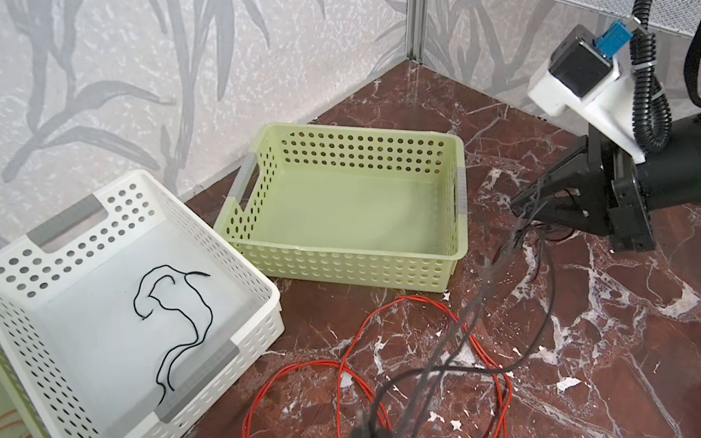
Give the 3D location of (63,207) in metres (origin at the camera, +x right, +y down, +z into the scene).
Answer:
(-0.380, -0.012, 0.522)

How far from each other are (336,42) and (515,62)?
358mm

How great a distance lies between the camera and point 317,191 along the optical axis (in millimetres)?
585

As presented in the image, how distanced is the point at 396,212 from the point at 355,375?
0.766ft

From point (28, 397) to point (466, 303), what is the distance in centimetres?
45.1

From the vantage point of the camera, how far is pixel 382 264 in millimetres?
433

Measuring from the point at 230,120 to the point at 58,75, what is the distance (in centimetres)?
23.1

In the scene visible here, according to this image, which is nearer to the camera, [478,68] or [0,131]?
[0,131]

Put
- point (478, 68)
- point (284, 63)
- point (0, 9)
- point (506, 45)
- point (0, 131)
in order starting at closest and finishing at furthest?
point (0, 9) < point (0, 131) < point (284, 63) < point (506, 45) < point (478, 68)

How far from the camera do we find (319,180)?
600 millimetres

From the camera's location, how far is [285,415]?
389 mm

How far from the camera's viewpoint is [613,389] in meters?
0.379

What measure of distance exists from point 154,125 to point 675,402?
723 mm

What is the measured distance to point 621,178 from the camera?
9.66 inches

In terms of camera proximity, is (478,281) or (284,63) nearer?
(478,281)

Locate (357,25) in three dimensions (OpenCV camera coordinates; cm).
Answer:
(1.7, -35.3, 74.8)

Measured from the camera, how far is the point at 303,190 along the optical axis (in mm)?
589

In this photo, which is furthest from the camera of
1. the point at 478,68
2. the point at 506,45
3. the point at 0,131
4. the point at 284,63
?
the point at 478,68

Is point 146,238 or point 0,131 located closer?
point 0,131

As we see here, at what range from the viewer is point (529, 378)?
0.393 meters

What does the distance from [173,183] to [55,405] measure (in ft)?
1.124

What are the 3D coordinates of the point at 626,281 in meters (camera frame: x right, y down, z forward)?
(0.360, 0.077, 0.457)

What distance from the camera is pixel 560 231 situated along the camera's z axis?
51.4 cm
